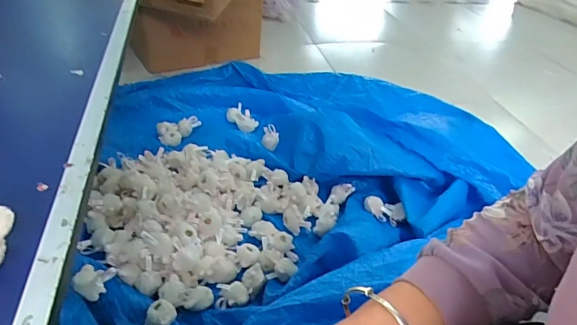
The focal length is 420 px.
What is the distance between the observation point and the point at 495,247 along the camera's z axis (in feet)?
1.098

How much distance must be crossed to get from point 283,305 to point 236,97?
807 millimetres

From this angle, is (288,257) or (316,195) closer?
(288,257)

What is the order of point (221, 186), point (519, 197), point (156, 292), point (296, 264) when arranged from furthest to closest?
point (221, 186)
point (296, 264)
point (156, 292)
point (519, 197)

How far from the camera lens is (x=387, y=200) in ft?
3.868

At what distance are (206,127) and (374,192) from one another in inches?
21.59

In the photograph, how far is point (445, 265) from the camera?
0.327m

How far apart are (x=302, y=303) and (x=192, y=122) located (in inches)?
29.00

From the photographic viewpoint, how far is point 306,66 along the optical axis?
200.5 centimetres

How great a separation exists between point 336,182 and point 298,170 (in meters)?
0.115

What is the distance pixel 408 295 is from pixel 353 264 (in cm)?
50.2

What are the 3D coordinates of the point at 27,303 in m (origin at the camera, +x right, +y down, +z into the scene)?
(-0.162, 0.088, 0.260)

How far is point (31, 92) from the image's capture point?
2.809 feet

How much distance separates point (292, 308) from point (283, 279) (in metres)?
0.158

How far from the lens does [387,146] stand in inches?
44.24

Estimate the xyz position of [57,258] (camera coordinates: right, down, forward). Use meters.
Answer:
(-0.159, 0.066, 0.287)

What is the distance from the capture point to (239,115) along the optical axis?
1.311 meters

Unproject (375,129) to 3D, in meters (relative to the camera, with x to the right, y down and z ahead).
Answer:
(0.247, -0.092, 1.187)

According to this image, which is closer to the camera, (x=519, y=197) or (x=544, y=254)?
(x=544, y=254)

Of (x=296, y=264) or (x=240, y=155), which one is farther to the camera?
(x=240, y=155)

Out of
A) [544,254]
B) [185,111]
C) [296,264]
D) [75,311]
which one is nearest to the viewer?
[544,254]

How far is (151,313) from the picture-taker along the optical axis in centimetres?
77.8

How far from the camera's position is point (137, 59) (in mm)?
1513
